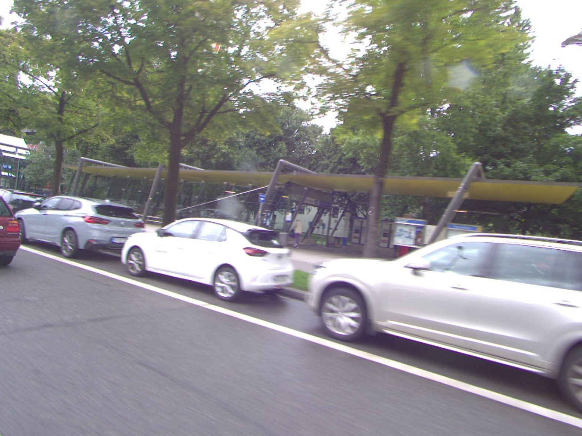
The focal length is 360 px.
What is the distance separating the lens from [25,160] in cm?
4049

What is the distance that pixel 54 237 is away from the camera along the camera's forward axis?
9.70 meters

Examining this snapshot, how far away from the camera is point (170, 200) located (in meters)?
11.9

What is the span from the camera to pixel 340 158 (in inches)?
1389

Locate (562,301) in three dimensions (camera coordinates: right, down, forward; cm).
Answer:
(294, 86, 379)

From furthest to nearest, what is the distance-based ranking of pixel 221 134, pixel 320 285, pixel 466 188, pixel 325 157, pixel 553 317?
pixel 325 157, pixel 221 134, pixel 466 188, pixel 320 285, pixel 553 317

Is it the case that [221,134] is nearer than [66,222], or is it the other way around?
[66,222]

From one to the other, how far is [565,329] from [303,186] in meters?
17.0

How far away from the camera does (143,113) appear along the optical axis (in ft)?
38.3

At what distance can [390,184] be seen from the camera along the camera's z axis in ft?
55.6

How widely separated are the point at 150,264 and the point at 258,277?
8.66 feet

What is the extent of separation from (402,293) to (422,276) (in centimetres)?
33

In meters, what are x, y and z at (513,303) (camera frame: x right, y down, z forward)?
(2.56, 0.94, 4.04)

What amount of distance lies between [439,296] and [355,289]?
3.82ft

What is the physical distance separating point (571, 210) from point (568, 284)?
18876mm

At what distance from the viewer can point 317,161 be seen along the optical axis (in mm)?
42338

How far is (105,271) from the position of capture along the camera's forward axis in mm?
8019

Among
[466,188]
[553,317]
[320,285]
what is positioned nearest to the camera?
[553,317]

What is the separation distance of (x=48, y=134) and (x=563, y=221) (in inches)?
1021

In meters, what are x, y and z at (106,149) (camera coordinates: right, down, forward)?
(-19.70, -7.07, 39.99)

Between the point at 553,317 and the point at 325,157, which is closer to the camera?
the point at 553,317

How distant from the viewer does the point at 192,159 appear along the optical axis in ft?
103

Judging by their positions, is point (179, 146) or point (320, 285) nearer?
point (320, 285)
